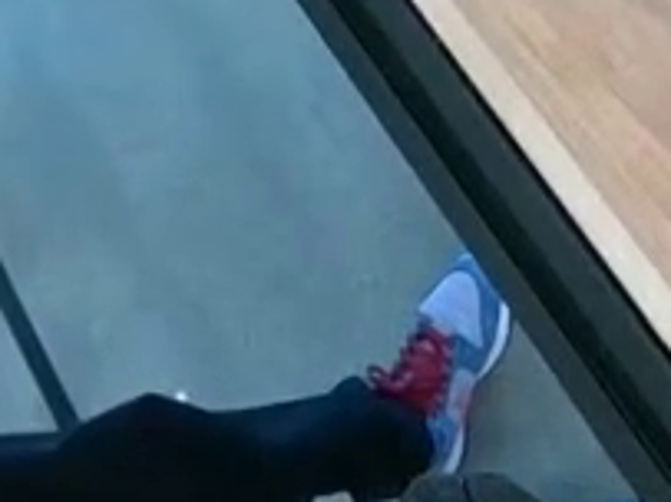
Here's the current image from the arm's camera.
How far back from the lens is the point at (315, 407)?
106 centimeters.
is the camera less than 100 centimeters away from the point at (90, 189)
No.
Find the real distance, not the image one, between the point at (517, 464) and the point at (315, 407).
25 centimeters.
